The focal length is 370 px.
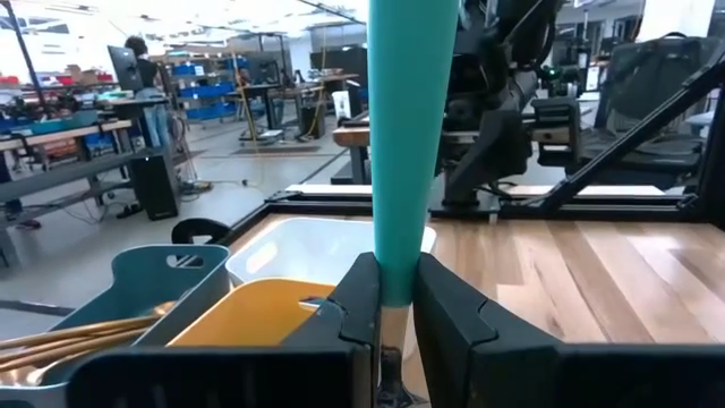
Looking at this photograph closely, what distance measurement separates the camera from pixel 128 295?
16.32 inches

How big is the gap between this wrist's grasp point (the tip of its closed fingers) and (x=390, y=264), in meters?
0.013

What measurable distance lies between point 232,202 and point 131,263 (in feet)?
10.316

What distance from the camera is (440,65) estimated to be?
2.77 inches

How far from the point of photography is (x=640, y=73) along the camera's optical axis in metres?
1.956

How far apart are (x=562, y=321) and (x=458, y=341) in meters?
0.366

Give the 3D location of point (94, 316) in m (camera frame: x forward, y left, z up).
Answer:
(0.378, 0.281, -0.114)

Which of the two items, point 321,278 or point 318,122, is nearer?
point 321,278

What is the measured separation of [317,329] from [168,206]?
3.647m

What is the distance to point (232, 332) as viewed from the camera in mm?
316

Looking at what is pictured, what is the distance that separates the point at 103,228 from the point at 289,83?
3138 mm

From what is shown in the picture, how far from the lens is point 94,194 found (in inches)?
132.48

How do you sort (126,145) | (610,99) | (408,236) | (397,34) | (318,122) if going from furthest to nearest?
(318,122) > (126,145) > (610,99) > (408,236) > (397,34)

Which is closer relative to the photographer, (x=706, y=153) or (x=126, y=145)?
(x=706, y=153)

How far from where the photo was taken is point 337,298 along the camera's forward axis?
74 millimetres

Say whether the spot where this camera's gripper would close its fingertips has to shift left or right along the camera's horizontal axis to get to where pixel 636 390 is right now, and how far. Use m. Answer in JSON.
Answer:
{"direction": "right", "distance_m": 0.017}

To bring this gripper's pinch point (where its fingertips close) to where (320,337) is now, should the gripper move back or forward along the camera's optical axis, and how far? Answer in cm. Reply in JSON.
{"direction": "back", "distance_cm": 5.1}

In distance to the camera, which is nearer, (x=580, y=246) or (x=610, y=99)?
(x=580, y=246)

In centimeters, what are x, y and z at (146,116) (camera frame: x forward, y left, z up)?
(375.7, 225.1, 93.6)

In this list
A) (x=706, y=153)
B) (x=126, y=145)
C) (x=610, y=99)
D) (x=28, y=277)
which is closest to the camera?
(x=706, y=153)

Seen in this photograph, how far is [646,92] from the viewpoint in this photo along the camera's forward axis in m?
1.930

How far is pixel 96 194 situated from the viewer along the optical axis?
3401 mm

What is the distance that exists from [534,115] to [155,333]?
1.161 ft

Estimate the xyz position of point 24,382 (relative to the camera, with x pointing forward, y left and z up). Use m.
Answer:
(0.279, 0.261, -0.134)

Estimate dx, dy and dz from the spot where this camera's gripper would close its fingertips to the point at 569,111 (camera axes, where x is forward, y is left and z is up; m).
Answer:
(0.172, -0.148, 0.093)

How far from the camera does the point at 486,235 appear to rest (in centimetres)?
56.8

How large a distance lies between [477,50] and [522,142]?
3.35 inches
